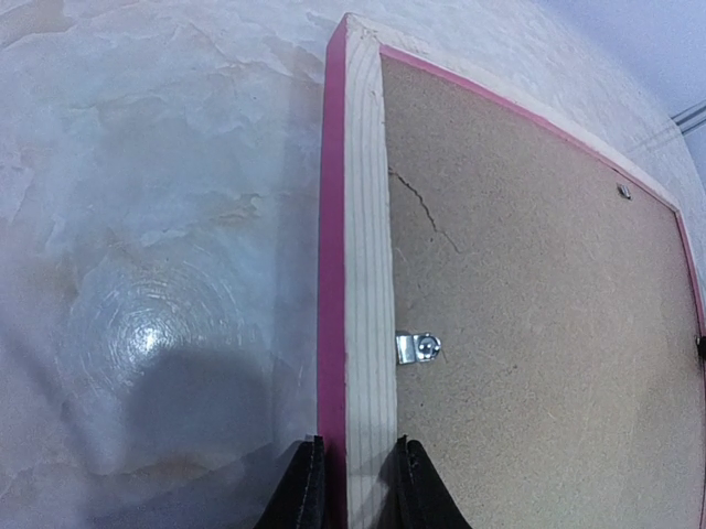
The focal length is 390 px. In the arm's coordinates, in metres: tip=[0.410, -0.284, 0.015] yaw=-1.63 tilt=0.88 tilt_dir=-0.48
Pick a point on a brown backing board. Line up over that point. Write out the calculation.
Brown backing board: at (555, 416)
Spot straight below the gripper: (358, 457)
Error right in the picture ≈ 0.087 m
Error up in the picture ≈ 0.003 m
Picture right, in the arm's axes = (cos(yaw), sin(yaw)) = (cos(-1.63), sin(-1.63)) = (-0.059, -0.998)
Picture up, in the arm's axes = (-sin(yaw), cos(yaw)) = (0.998, -0.059)
Move = error right × picture right + error up × picture up = 0.087 × (-0.059, -0.998) + 0.003 × (0.998, -0.059) = (-0.002, -0.087) m
Goal = tip + move = (0.410, -0.284) + (-0.002, -0.087) = (0.408, -0.371) m
Distance to move = √((-0.002)² + (-0.087)²) = 0.087 m
Lined up already (within 0.02 m)? 0.087 ≥ 0.02, so no
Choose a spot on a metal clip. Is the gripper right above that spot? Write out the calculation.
Metal clip: at (415, 347)
Spot straight below the gripper: (358, 457)
Error right in the picture ≈ 0.020 m
Error up in the picture ≈ 0.031 m
Picture right, in the arm's axes = (cos(yaw), sin(yaw)) = (cos(-1.63), sin(-1.63)) = (-0.059, -0.998)
Picture up, in the arm's axes = (-sin(yaw), cos(yaw)) = (0.998, -0.059)
Move = error right × picture right + error up × picture up = 0.020 × (-0.059, -0.998) + 0.031 × (0.998, -0.059) = (0.030, -0.022) m
Goal = tip + move = (0.410, -0.284) + (0.030, -0.022) = (0.440, -0.306) m
Distance to move = √(0.030² + (-0.022)²) = 0.037 m
Lined up (within 0.02 m)? 0.037 ≥ 0.02, so no
